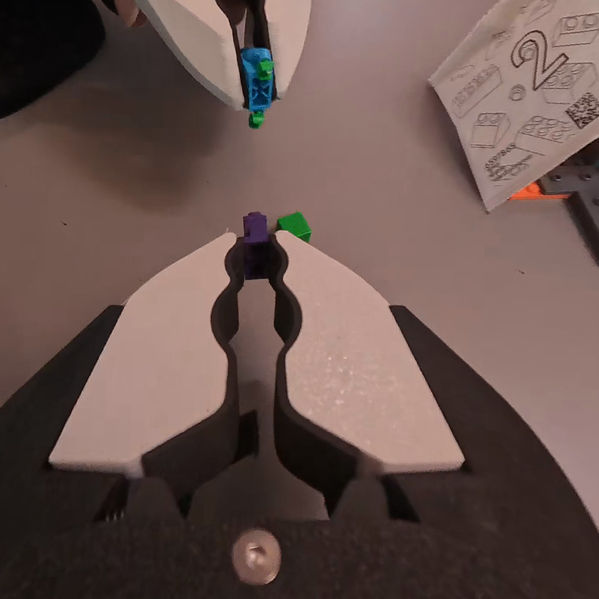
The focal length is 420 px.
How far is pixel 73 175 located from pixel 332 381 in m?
0.18

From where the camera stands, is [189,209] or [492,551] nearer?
[492,551]

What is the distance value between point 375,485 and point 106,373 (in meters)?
0.05

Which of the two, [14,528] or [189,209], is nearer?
[14,528]

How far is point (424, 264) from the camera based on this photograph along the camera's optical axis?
0.20 m

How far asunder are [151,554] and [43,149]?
21.7 cm

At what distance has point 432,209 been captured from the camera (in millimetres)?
213

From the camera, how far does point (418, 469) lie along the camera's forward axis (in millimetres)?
68

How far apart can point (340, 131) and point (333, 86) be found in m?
0.04

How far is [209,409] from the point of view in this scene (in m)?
0.07

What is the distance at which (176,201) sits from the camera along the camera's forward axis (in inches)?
7.72

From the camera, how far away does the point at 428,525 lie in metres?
0.06

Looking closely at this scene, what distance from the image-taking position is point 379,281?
19.3cm

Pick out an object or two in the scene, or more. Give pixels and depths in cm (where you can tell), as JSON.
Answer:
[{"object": "loose green cube", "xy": [295, 225]}, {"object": "small purple brick", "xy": [252, 236], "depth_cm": 13.2}]

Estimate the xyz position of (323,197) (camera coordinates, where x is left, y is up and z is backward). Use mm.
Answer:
(-11, 53, -208)

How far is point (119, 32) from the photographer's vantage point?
9.44 inches

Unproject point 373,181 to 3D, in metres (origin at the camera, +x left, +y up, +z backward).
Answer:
(-0.038, 0.062, -0.216)
